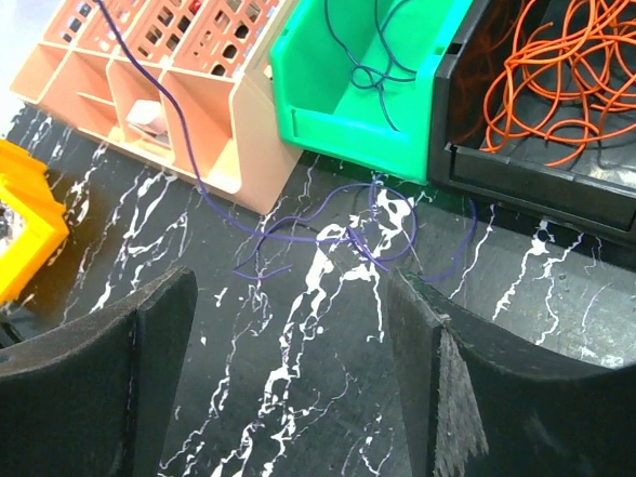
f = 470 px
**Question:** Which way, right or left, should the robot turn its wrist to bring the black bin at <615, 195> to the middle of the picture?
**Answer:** right

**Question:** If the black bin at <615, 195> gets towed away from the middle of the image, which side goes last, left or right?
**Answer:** left

